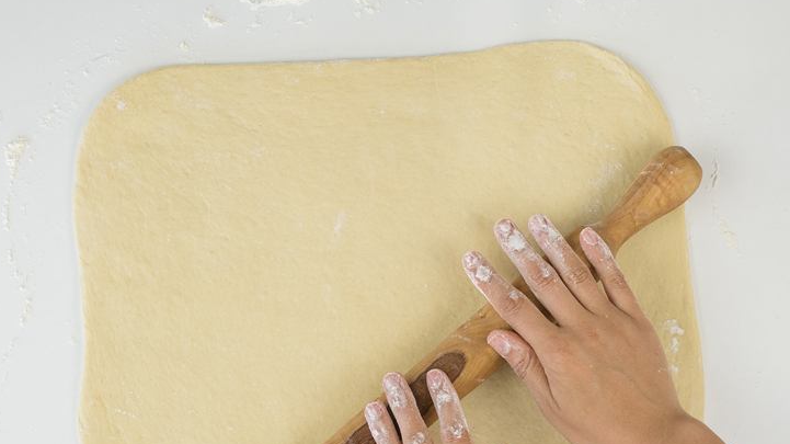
1. How far off is the wooden rolling pin located at 456,363 from the dough located at 342,274 (inches)?
4.1
